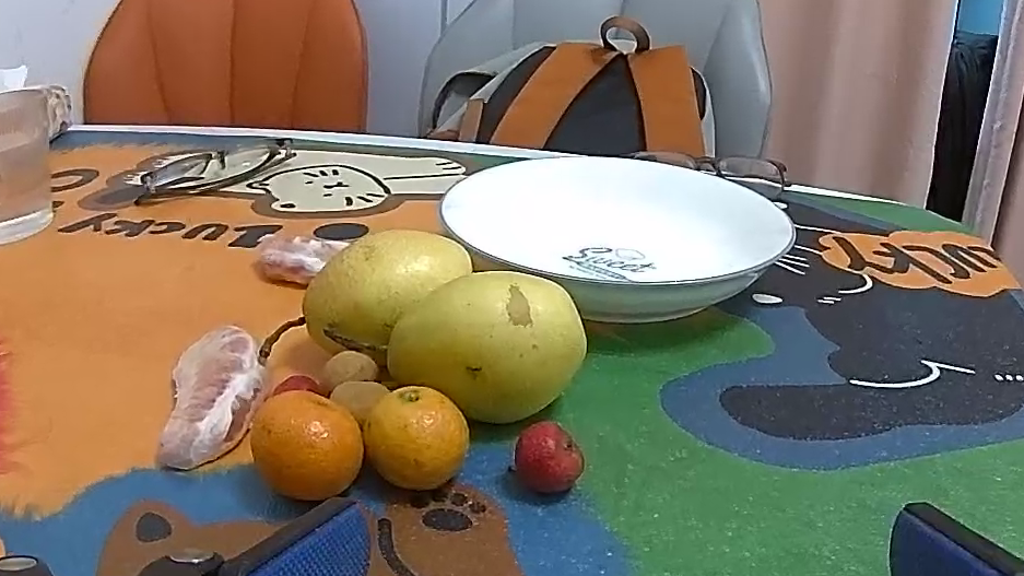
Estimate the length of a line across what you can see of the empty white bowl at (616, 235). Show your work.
Physical size ≈ 18.7 cm
Edges: (448, 230), (787, 250)
Size in pixels = √((787 - 448)² + (250 - 230)²) = 340 px
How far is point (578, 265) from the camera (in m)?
0.475
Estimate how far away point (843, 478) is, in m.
0.319
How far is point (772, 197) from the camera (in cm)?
63.6
